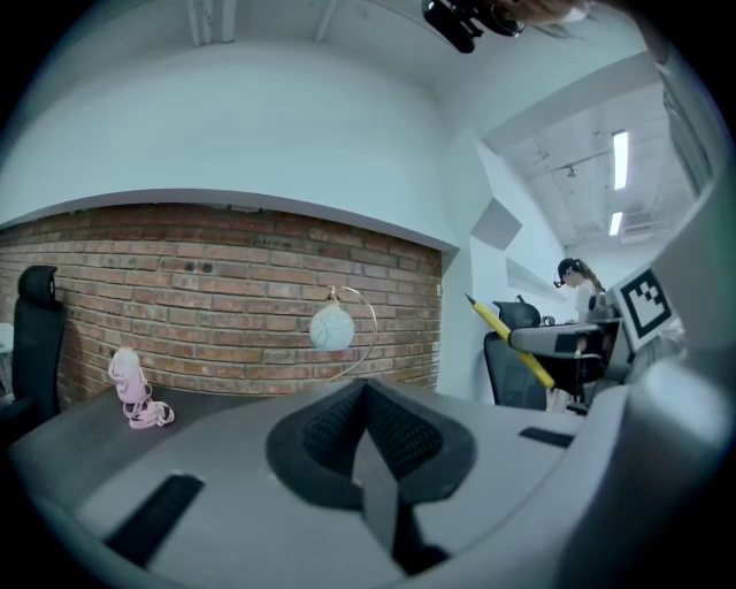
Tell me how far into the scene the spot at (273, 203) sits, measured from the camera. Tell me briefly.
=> Close to 48.8 cm.
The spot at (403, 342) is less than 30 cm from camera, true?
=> Nope.
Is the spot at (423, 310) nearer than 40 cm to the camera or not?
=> Nope.
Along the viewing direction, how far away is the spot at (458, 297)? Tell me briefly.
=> Maybe 81.4 cm.
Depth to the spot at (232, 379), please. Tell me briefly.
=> Roughly 47.7 cm.
